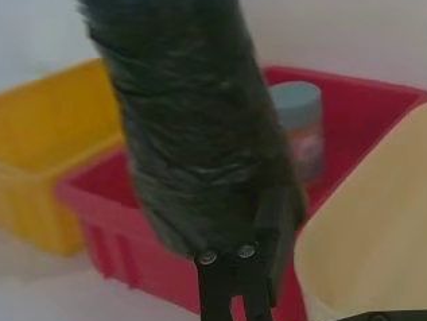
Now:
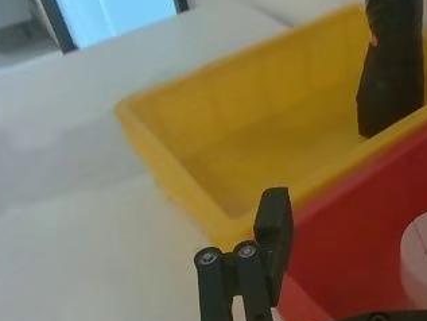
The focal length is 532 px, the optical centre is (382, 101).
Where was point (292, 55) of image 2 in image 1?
[80, 85]
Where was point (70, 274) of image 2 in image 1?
out of view
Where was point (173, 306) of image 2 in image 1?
out of view
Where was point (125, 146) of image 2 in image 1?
out of view
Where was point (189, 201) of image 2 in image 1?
out of view
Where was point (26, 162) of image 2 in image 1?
out of view
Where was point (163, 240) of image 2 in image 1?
out of view
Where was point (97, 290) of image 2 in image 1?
out of view
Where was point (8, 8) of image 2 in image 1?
out of view
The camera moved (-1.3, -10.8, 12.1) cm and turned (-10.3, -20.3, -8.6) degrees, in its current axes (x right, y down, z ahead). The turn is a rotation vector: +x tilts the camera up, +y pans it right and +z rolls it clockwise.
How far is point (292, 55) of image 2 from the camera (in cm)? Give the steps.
Same point in image 1: (80, 85)
Lens distortion: small
Without the rotation = (80, 85) rotated by (10.3, 20.3, 8.6) degrees = (302, -33)
Shift in y = -33 - 55 = -88 px
Pixels from centre = -33 - 101 = -134 px
Depth = (focal length × move down - pixels from centre × move ahead) / shift = (532 × (-10.8) - (-134) × 12.1) / (-88) = (-5745.6 - (-1621.4)) / (-88) = -4124.2 / (-88) = 46.9 cm
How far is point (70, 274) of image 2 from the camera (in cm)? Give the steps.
Same point in image 1: out of view, so can't triangulate
Depth by eye ≈ 34.8 cm
